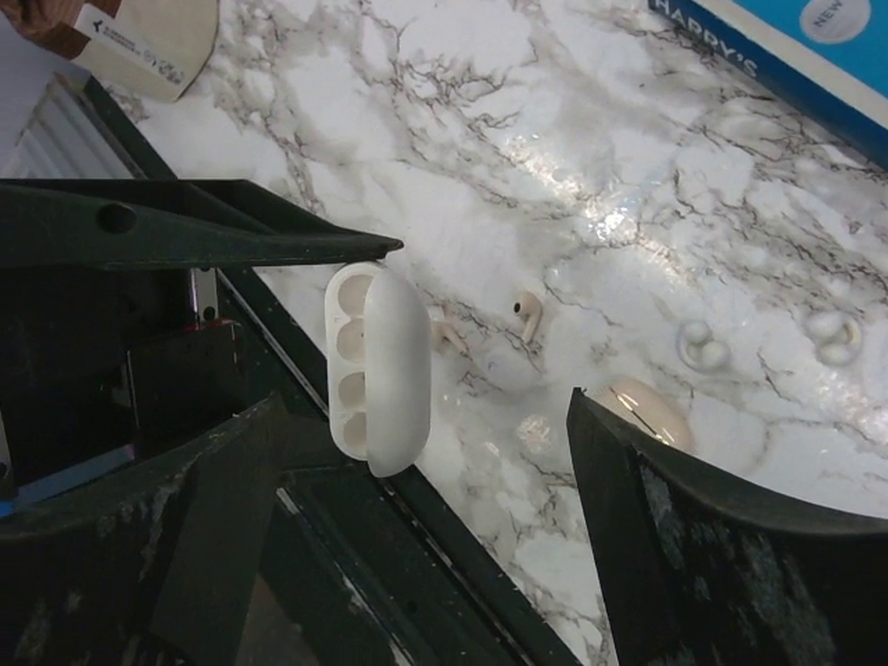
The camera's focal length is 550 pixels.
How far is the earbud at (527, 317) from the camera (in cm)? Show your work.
Physical size ≈ 3.2 cm
Edges: (527, 292), (527, 343)
Size in the image = 343 − 292 = 51 px
Distance from the camera = focal length × physical size ÷ size in the image = 550 × 3.2 ÷ 51 = 34.5 cm
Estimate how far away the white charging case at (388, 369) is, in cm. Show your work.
Physical size ≈ 3.3 cm
Edges: (328, 369), (430, 369)
Size in the image = 430 − 328 = 102 px
Distance from the camera = focal length × physical size ÷ size in the image = 550 × 3.3 ÷ 102 = 17.8 cm
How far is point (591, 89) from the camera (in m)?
0.335
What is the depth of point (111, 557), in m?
0.073
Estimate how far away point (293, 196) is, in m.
0.427
